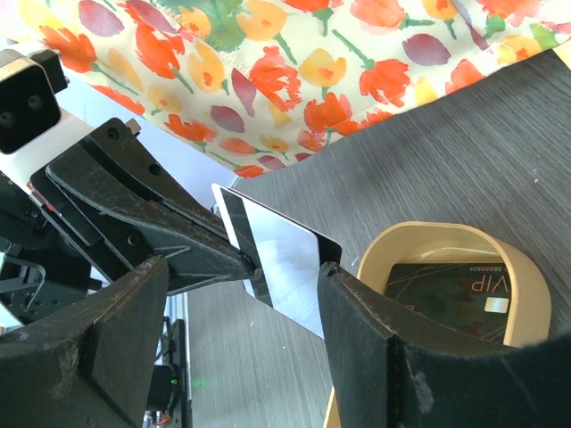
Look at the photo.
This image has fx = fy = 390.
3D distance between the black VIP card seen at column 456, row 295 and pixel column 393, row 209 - 101 millimeters
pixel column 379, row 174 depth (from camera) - 341 millimeters
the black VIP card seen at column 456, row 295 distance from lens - 232 millimeters
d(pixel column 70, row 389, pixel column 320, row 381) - 295 millimeters
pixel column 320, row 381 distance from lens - 329 millimeters
